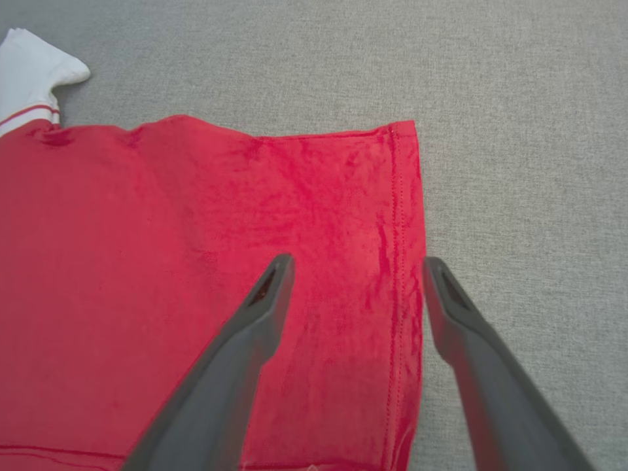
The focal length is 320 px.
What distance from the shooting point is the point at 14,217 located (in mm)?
237

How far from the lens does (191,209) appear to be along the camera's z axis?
0.209 m

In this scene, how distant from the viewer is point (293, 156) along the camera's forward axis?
0.210 meters

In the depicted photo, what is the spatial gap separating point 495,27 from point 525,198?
0.486 ft

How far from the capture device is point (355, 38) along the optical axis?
245 mm

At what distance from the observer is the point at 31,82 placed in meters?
0.276

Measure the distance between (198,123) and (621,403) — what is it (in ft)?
0.963

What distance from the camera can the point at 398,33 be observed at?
24.1cm

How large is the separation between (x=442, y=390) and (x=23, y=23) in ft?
1.571

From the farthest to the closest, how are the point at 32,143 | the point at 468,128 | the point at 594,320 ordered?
the point at 32,143 → the point at 468,128 → the point at 594,320

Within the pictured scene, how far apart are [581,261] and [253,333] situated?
0.189 meters

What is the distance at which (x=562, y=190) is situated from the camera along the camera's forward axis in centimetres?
18.1

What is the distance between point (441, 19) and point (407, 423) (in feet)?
0.935

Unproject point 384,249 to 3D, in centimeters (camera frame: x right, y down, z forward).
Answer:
(4.1, 0.8, 18.3)

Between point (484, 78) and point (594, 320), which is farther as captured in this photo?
point (484, 78)

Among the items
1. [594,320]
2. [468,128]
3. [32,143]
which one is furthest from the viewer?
[32,143]

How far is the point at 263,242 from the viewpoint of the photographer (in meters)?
0.198

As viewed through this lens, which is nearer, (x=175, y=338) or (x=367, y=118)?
(x=175, y=338)

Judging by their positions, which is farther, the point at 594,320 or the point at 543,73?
the point at 543,73

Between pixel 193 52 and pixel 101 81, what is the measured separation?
0.077 metres

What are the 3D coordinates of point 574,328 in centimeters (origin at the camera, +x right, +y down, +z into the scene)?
(13.9, 5.0, 15.8)

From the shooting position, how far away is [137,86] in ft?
0.843

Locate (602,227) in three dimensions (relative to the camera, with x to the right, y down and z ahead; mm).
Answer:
(169, -5, 171)
